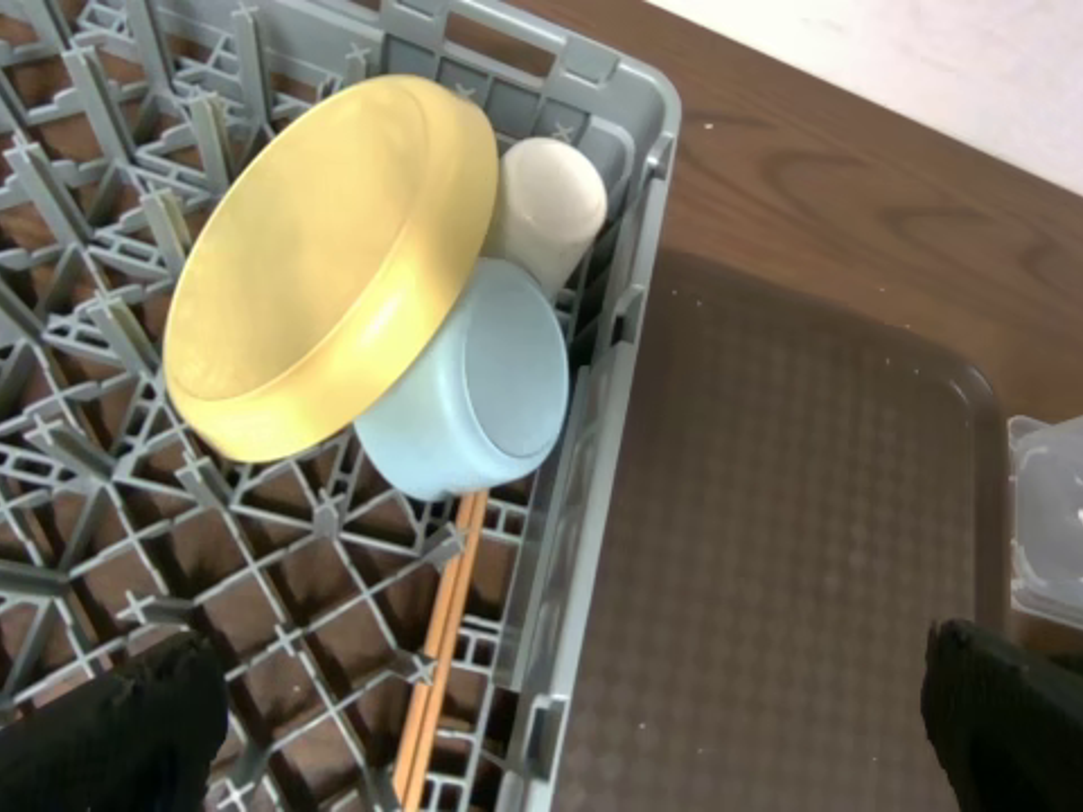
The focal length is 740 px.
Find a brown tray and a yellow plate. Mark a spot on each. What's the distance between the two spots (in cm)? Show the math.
Brown tray: pixel (808, 533), depth ≈ 45.5 cm
Yellow plate: pixel (337, 249), depth ≈ 27.4 cm
Difference across the image ≈ 27.4 cm
Depth difference = 45.5 − 27.4 = 18.1 cm
Straight-line distance = √(difference across the image² + depth difference²) = √(27.4² + 18.1²) = 32.8 cm
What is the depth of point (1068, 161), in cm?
60.4
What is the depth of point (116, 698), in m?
0.074
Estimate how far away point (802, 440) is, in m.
0.472
